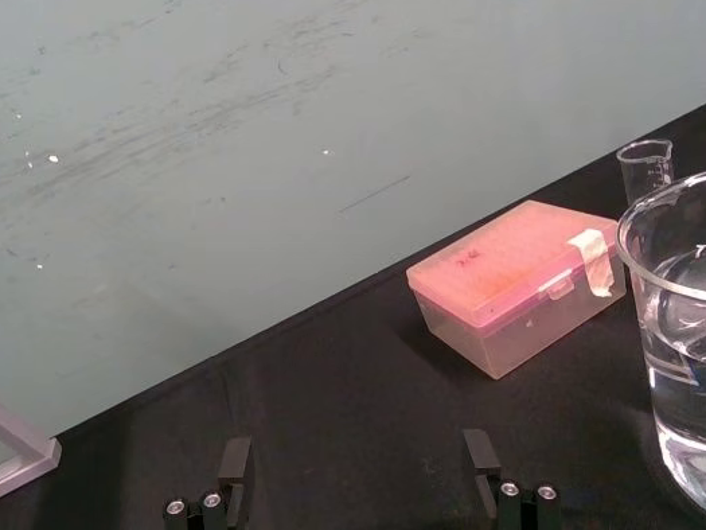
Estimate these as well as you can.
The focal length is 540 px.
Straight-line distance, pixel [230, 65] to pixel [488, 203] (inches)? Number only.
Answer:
16.4
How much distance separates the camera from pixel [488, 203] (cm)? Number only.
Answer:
79.3
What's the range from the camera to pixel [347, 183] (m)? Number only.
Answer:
0.701
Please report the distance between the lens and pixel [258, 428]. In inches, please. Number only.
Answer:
13.7
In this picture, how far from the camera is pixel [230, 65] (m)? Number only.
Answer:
0.592
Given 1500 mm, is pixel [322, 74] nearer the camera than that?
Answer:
Yep
